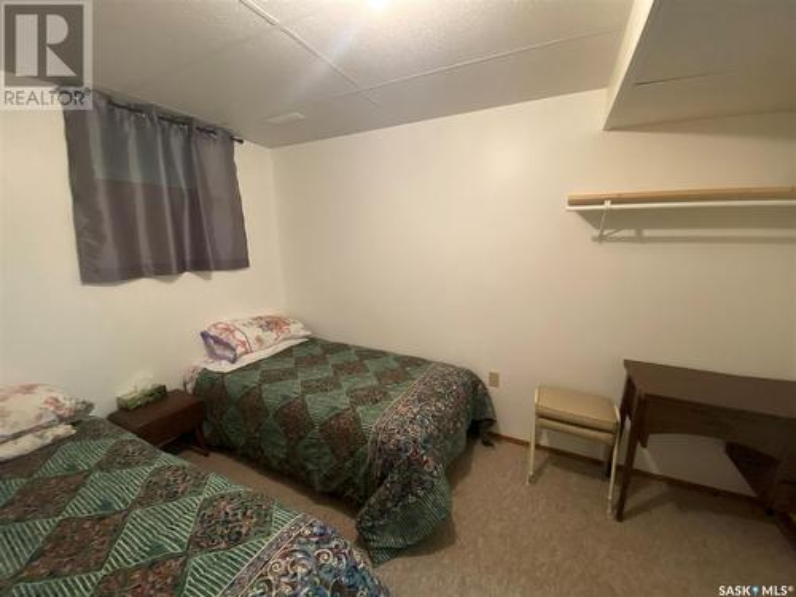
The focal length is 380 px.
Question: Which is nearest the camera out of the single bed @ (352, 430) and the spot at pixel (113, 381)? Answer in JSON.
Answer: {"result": "single bed @ (352, 430)"}

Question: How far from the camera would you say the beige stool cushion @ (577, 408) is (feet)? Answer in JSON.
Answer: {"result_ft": 5.9}

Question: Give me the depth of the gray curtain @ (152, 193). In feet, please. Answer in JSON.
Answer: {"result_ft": 6.6}

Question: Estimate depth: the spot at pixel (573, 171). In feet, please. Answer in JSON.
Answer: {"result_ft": 6.2}

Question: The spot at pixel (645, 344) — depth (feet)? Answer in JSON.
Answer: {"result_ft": 6.0}

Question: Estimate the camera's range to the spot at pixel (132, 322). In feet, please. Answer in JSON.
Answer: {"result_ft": 6.6}

